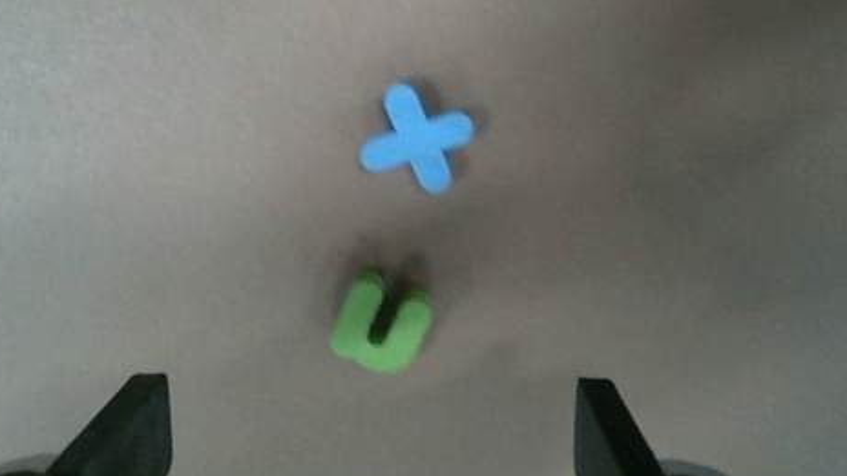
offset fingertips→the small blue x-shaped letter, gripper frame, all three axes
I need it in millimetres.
right: 11, up: 63 and forward: 25
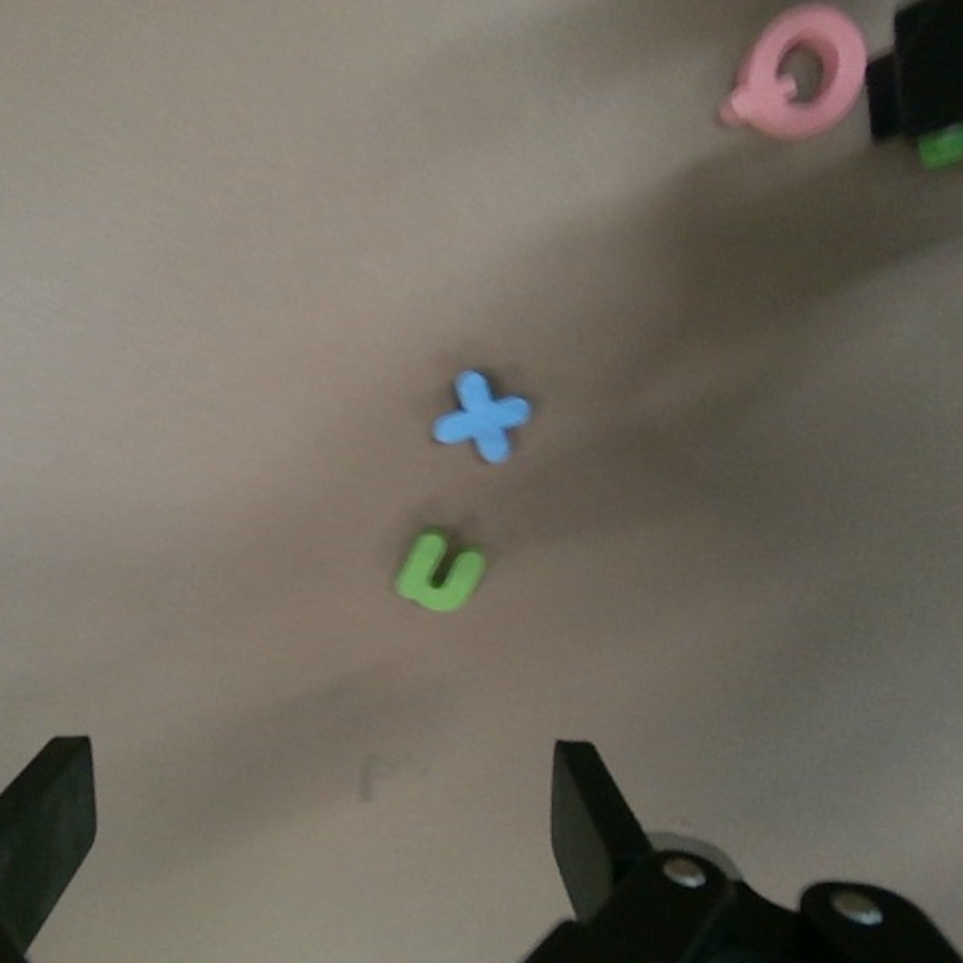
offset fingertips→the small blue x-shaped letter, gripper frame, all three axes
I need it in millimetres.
right: 45, up: 76 and forward: 91
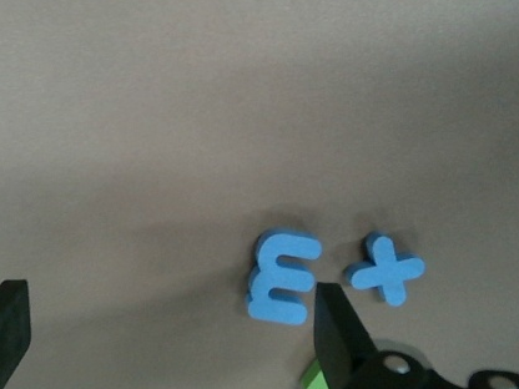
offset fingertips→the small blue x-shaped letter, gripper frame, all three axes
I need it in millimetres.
right: 86, up: 3 and forward: 30
